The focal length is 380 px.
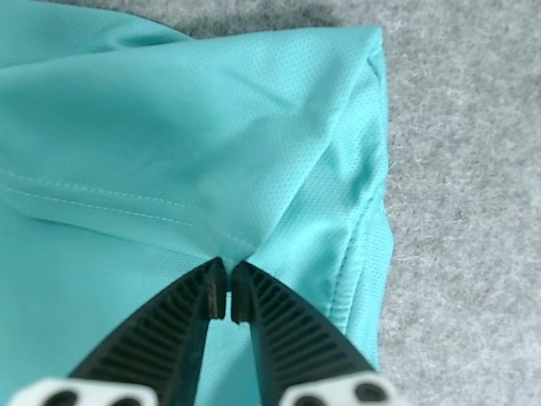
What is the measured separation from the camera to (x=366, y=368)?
3.21 inches

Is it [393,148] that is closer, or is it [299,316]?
[299,316]

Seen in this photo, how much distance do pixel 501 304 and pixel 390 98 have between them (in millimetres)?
92

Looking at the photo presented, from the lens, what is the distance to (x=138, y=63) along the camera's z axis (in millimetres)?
123

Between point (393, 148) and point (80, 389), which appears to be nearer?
point (80, 389)

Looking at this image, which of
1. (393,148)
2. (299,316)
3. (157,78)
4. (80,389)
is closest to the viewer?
(80,389)

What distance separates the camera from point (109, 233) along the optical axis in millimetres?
138

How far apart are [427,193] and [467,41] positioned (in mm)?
56

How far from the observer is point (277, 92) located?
125 millimetres

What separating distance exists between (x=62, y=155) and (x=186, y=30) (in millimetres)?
62

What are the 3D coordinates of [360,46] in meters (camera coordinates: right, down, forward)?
(0.029, -0.047, 0.119)

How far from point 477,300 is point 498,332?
0.055 ft

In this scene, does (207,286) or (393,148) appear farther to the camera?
(393,148)

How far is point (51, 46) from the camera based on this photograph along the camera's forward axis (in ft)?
0.424

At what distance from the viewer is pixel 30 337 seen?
0.145 meters

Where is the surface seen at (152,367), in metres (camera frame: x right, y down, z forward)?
(-0.024, 0.037, 0.083)

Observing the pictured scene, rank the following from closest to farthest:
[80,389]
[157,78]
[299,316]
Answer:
[80,389]
[299,316]
[157,78]

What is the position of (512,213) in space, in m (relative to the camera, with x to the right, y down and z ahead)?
(0.094, 0.006, 0.147)

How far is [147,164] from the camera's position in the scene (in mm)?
135

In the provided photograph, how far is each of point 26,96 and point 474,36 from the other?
0.157 m

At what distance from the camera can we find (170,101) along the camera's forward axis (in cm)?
12.7

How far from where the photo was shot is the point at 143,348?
8.7cm
